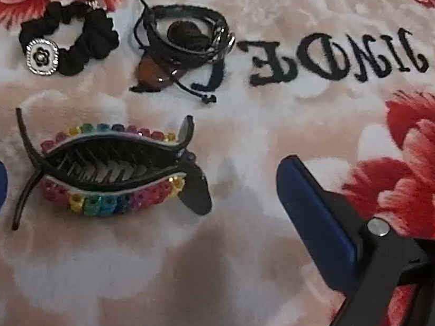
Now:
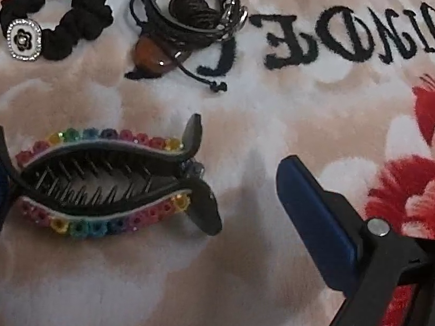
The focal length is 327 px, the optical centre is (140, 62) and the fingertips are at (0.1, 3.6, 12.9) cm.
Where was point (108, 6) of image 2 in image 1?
[115, 31]
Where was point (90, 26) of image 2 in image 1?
[99, 48]
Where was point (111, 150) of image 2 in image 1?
[120, 140]
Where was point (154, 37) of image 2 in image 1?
[154, 58]
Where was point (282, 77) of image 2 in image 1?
[265, 92]
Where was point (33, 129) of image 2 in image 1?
[51, 129]
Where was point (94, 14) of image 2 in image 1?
[103, 37]
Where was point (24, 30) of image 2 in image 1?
[43, 49]
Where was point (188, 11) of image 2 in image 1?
[184, 36]
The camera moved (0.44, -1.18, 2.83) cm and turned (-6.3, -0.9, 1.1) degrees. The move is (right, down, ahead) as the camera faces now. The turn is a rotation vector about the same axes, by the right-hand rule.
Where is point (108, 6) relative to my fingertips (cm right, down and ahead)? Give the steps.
Match in image 1: (115, 31)
Lens distortion: small
Without the rotation = (115, 31) rotated by (6.3, 0.9, -1.1) degrees = (119, -5)
Parallax in x = 119 − 108 = 11 px
Pixels from centre = 119 − 140 = -21 px
Depth = (focal length × move right − pixels from centre × move ahead) ÷ parallax = (327 × 0.44 − (-21) × 2.83) ÷ 11 = (143.88 − (-59.43)) ÷ 11 = 203.31 ÷ 11 = 18.5 cm
Right of the camera = (x − centre x) × depth ÷ focal length = (108 − 140) × 18.5 ÷ 327 = -1.8 cm
Down from the camera = (y − centre y) × depth ÷ focal length = (6 − 62) × 18.5 ÷ 327 = -3.2 cm
From the fingertips = (right, down, depth) − fingertips = (-1.8, -3.2, 18.5) − (0.1, 3.6, 12.9) = (-1.9, -6.8, 5.6) cm
Between the fingers? no
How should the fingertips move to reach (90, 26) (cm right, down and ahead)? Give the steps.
Match in image 1: (99, 48)
Lens distortion: small
Without the rotation = (99, 48) rotated by (6.3, 0.9, -1.1) degrees = (103, 12)
Parallax in y = 12 − 26 = -14 px
Pixels from centre = 12 − 62 = -50 px
Depth = (focal length × move down − pixels from centre × move ahead) ÷ parallax = (327 × (-1.18) − (-50) × 2.83) ÷ (-14) = (-385.86 − (-141.5)) ÷ (-14) = -244.36 ÷ (-14) = 17.5 cm
Right of the camera = (x − centre x) × depth ÷ focal length = (90 − 140) × 17.5 ÷ 327 = -2.7 cm
Down from the camera = (y − centre y) × depth ÷ focal length = (26 − 62) × 17.5 ÷ 327 = -1.9 cm
From the fingertips = (right, down, depth) − fingertips = (-2.7, -1.9, 17.5) − (0.1, 3.6, 12.9) = (-2.8, -5.5, 4.6) cm
Between the fingers? no
